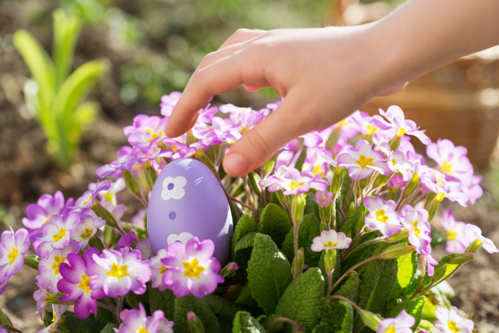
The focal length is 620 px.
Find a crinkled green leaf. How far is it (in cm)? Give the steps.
Position in the image: (267, 273)
Opposite edges: (265, 234), (270, 314)
Span in the image = √((270 − 265)² + (314 − 234)²) = 80 px
Actual span ≈ 4.1 cm
Distance from the camera = focal length × actual span ÷ span in the image = 620 × 4.1 ÷ 80 = 31.8 cm
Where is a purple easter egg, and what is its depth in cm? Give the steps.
Position in the image: (189, 208)
Opposite edges: (163, 169), (224, 261)
Span in the image = √((224 − 163)² + (261 − 169)²) = 110 px
Actual span ≈ 5.8 cm
Distance from the camera = focal length × actual span ÷ span in the image = 620 × 5.8 ÷ 110 = 32.7 cm
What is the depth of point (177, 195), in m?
0.327
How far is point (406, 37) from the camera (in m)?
0.281
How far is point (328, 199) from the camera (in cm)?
32.2
